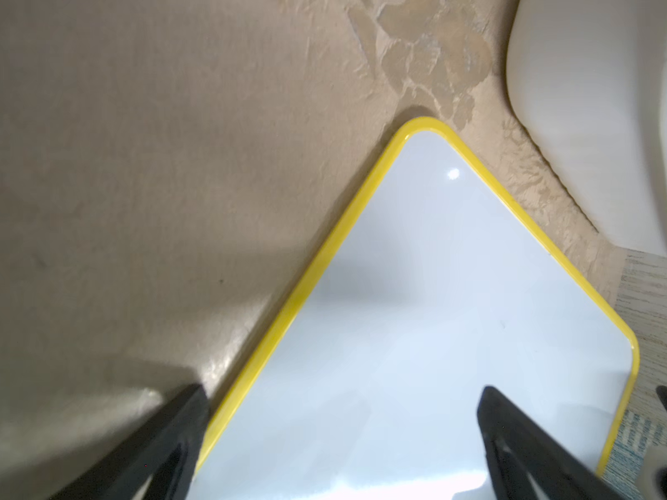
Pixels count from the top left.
### Depth comparison between the spot at (171, 338) and the spot at (582, 328): which is farther? Tell me briefly.
the spot at (582, 328)

### What's the additional depth of the spot at (447, 171) compared with the spot at (338, 168)? Tell me briefly.
Looks like 30 millimetres.

### Give the 3D distance separating the spot at (447, 171) and the spot at (227, 338). Tell me briefly.
approx 118 millimetres

### Say which is nearer to the lens: the spot at (367, 414) or the spot at (174, 368). Tell me briefly.
The spot at (174, 368) is closer to the camera.

